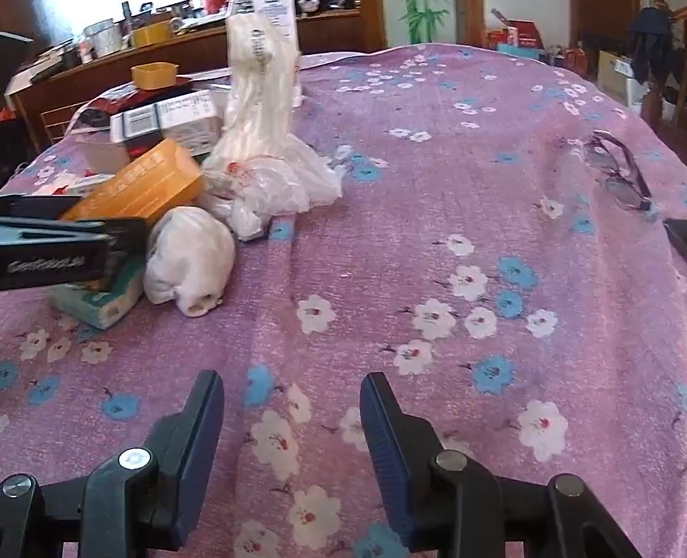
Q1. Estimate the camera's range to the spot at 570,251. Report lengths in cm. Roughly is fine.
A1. 23 cm

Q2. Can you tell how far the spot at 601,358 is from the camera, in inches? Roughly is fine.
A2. 7 in

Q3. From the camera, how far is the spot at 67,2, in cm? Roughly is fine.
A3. 96 cm

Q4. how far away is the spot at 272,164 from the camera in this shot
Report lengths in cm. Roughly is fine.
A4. 23 cm

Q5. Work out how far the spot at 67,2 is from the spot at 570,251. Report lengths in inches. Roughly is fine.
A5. 65 in

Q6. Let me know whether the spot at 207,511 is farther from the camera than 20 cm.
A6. no

